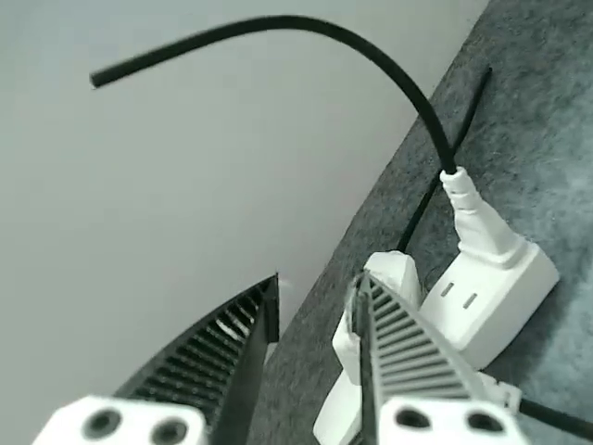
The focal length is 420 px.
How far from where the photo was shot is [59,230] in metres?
0.214

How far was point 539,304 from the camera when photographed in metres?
0.157

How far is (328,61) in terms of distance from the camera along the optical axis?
0.241 meters

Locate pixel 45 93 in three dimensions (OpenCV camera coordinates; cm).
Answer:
(-11.6, -6.0, 19.4)

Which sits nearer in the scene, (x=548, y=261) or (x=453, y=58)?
(x=548, y=261)

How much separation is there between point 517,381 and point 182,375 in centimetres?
12.5

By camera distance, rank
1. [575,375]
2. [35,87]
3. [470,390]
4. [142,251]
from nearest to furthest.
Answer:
[470,390], [575,375], [35,87], [142,251]

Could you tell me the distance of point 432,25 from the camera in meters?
0.257

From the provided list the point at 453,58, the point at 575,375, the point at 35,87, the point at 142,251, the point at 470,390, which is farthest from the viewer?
the point at 453,58

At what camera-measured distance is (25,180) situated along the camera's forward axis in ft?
0.661

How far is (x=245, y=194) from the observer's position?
9.68 inches

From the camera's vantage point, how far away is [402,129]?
27.0 centimetres

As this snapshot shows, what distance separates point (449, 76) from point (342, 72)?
69mm

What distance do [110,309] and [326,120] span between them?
0.542 ft

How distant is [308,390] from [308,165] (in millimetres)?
130

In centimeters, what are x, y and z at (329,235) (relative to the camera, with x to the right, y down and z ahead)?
(2.2, 0.9, 27.5)

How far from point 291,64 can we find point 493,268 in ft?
0.500

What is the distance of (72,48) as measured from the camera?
0.632 feet

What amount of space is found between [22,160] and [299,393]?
0.186 m

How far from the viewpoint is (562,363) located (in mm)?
143

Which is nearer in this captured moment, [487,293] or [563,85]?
[487,293]

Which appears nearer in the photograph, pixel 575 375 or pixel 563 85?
pixel 575 375

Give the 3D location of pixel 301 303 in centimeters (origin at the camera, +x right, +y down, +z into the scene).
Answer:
(0.4, 5.4, 28.0)
